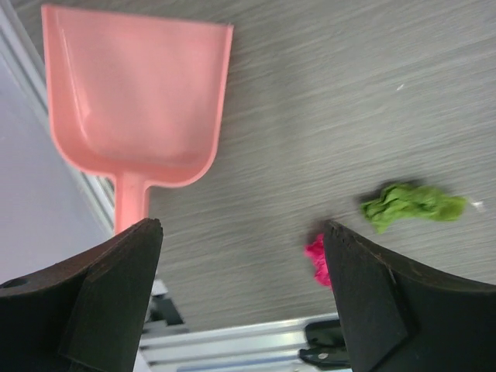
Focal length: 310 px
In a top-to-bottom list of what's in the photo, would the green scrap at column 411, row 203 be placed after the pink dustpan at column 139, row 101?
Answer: yes
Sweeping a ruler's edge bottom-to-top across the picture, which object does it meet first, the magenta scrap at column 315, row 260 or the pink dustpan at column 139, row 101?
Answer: the magenta scrap
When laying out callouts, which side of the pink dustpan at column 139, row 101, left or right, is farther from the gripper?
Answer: left
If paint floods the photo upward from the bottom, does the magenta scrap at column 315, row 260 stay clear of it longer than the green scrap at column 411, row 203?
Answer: no
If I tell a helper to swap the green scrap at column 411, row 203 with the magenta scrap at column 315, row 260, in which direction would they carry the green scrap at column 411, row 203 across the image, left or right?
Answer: left
